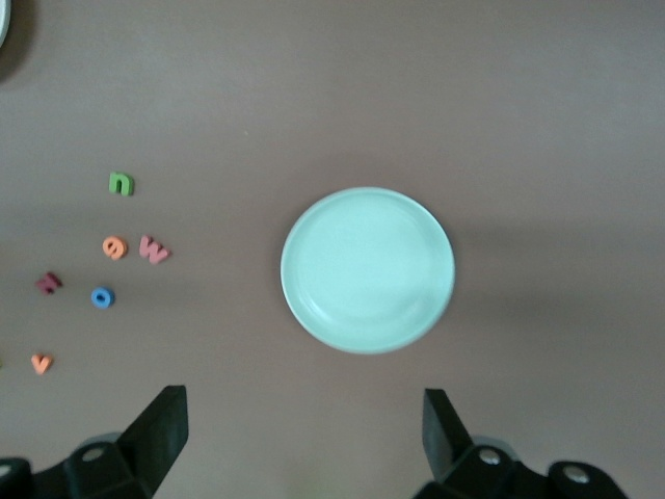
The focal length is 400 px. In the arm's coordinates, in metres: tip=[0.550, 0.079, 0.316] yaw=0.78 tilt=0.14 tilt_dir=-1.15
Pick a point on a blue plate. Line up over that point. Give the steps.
Blue plate: at (368, 262)
Where the gripper would land: (335, 236)
Offset right in the image ~ 0.038 m
Offset up in the image ~ -0.032 m
Image right, in the arm's axes = (cos(yaw), sin(yaw)) = (cos(0.78), sin(0.78)) = (0.711, 0.703)
Image up, in the arm's axes = (-sin(yaw), cos(yaw)) = (-0.703, 0.711)
Move = offset right * image right + offset up * image up = 0.038 * (0.711, 0.703) + (-0.032) * (-0.703, 0.711) = (0.050, 0.004) m
Target = tip + move = (0.550, 0.079) + (0.050, 0.004) = (0.600, 0.083) m
Distance to move = sqrt(0.050**2 + 0.004**2) = 0.050 m
Lined up before moving (within 0.02 m)? 0.050 >= 0.02, so no
